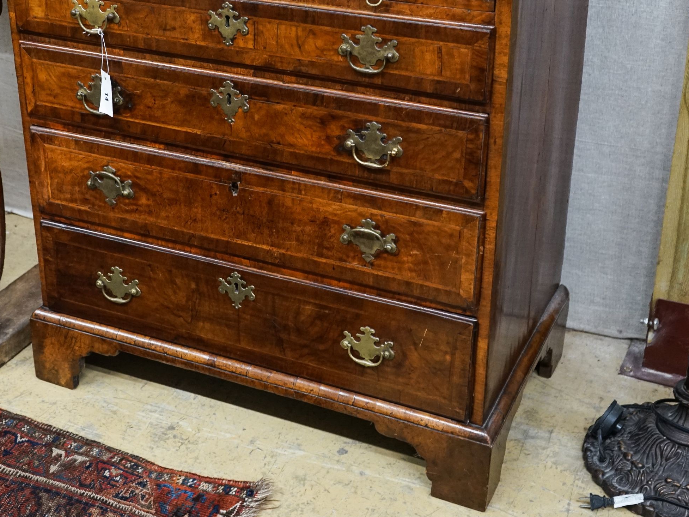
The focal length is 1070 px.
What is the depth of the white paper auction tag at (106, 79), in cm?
178.1
